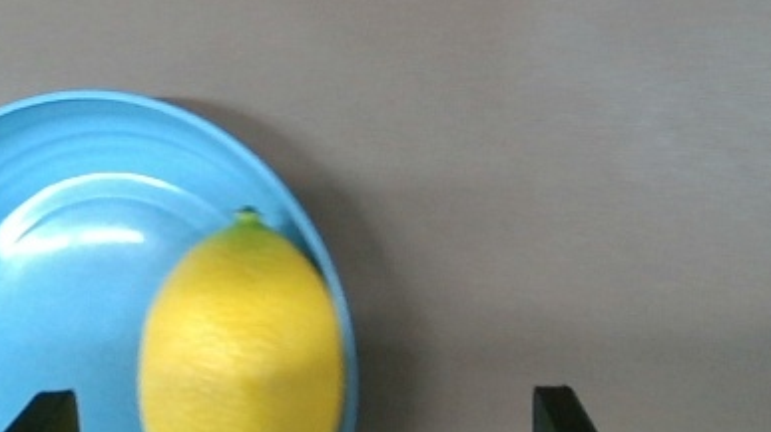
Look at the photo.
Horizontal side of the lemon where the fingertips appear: right
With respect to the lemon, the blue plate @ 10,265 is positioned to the left in the frame.
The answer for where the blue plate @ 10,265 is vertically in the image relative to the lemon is up.
